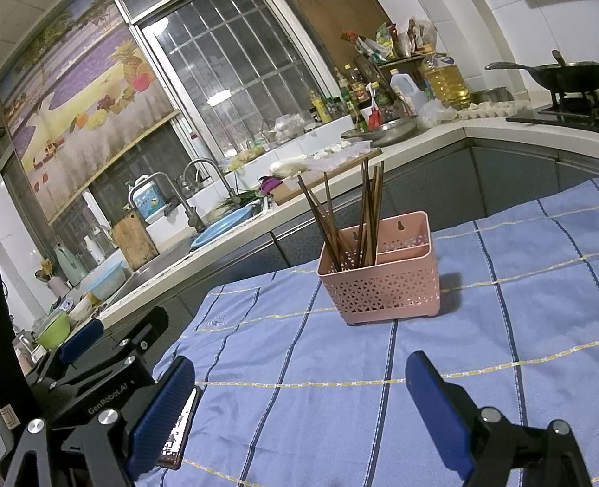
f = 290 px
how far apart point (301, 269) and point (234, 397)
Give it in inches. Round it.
13 in.
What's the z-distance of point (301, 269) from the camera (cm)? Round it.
65 cm.
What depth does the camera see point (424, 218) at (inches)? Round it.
15 in.
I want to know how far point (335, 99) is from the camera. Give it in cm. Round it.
125 cm.
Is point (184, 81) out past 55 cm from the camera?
Yep.
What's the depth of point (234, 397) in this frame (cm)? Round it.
39 cm.
